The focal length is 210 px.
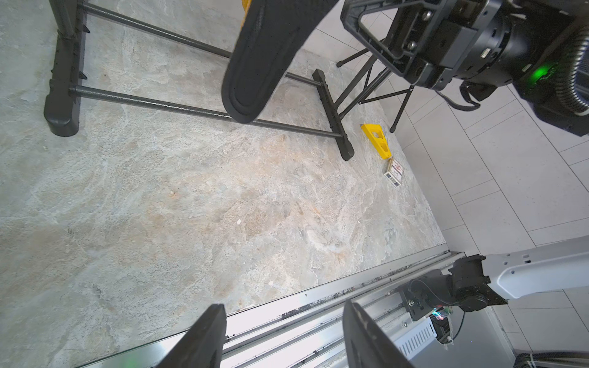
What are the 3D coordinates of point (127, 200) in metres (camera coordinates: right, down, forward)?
(-0.220, 0.009, 0.284)

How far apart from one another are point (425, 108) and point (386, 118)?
0.136 metres

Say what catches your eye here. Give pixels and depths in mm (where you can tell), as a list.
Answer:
- small card (394, 172): 671 mm
- black insole (261, 63)

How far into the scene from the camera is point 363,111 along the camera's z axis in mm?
745

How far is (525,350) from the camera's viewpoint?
0.576 m

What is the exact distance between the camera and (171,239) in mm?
293

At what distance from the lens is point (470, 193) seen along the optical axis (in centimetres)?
67.6

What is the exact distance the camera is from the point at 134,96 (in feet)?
1.124

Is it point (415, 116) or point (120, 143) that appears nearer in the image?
point (120, 143)

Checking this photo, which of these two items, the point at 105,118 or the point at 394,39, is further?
the point at 105,118

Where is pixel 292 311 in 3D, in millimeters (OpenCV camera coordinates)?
(10, 183, 340)

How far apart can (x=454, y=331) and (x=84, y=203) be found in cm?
79.0

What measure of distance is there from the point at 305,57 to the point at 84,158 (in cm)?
65.3

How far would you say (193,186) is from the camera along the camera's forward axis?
0.337m

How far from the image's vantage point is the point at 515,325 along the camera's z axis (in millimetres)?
590

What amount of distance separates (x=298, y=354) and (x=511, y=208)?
72.3cm

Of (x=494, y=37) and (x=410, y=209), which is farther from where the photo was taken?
(x=410, y=209)

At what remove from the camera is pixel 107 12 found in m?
0.366
